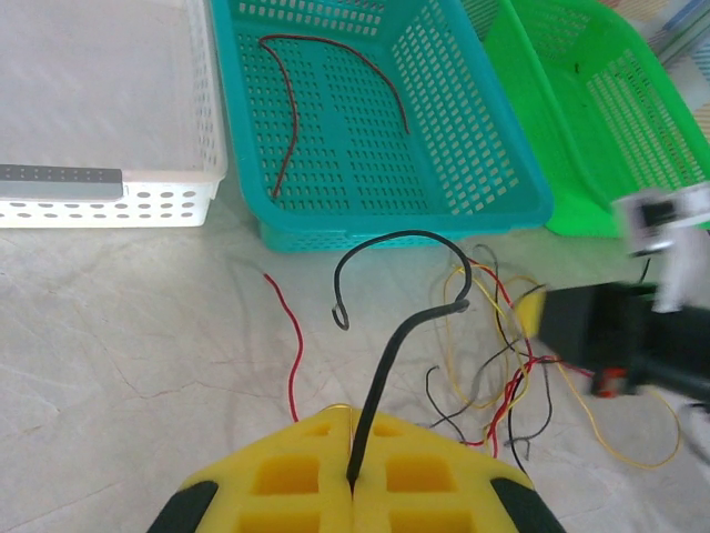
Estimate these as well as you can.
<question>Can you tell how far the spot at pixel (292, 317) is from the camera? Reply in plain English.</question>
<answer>13.8 inches from the camera.</answer>
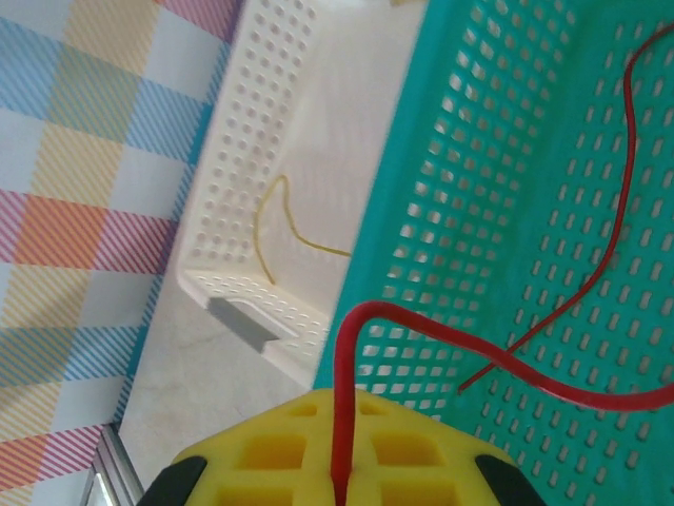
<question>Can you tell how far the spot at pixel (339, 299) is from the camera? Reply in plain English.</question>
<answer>8.1 inches from the camera.</answer>
